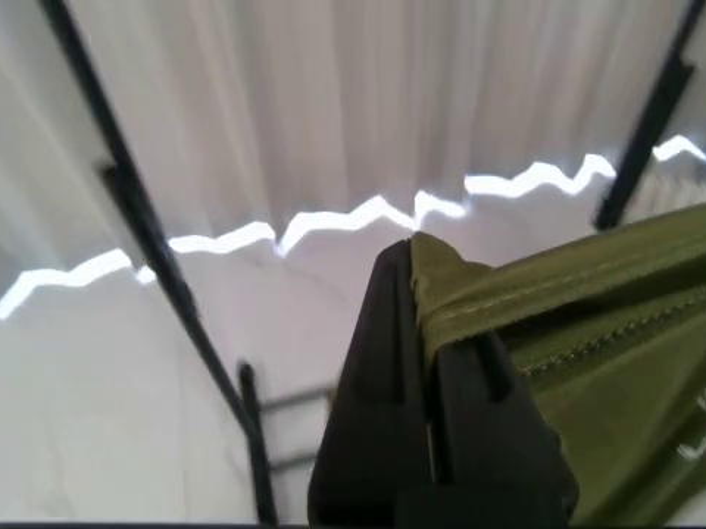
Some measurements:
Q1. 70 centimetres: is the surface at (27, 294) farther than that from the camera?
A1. Yep.

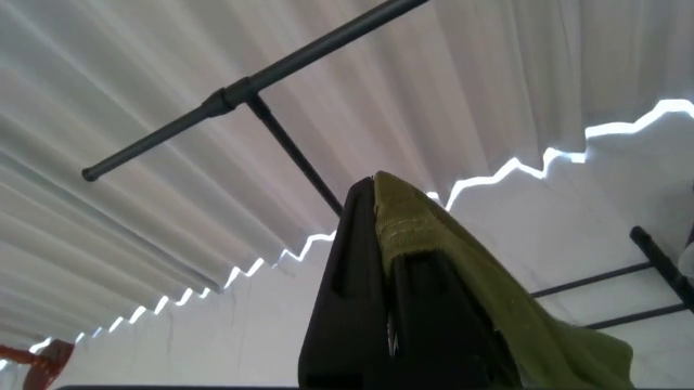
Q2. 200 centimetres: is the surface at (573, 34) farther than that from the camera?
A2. Nope.

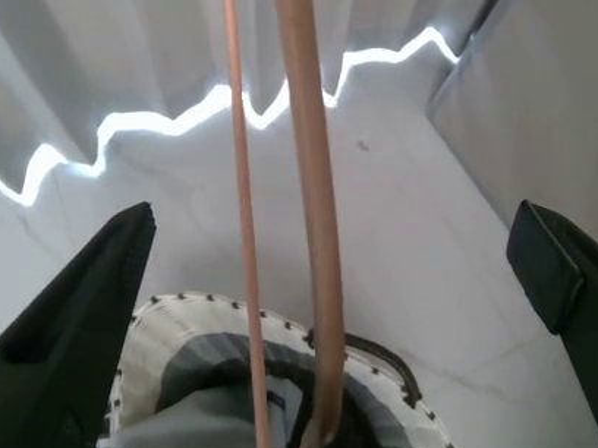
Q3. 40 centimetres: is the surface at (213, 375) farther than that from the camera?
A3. Yep.

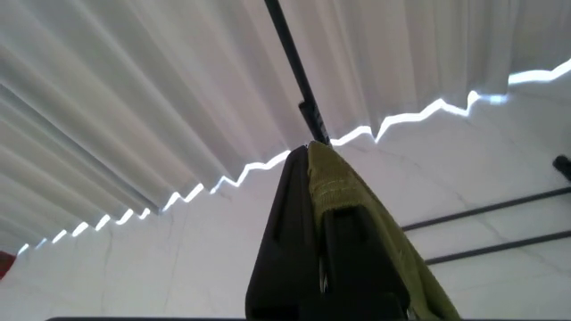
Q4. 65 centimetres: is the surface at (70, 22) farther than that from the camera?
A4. Yep.

